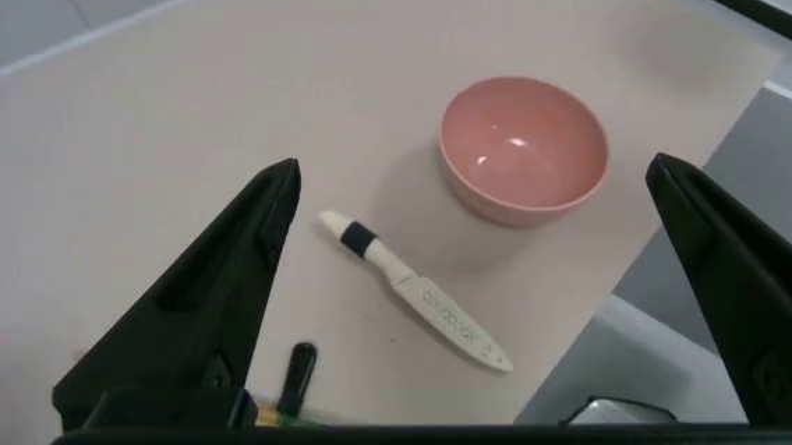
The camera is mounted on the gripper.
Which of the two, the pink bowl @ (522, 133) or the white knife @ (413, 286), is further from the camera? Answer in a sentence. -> The pink bowl is more distant.
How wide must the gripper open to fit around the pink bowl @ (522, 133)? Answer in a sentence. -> It's about 14.5 cm across.
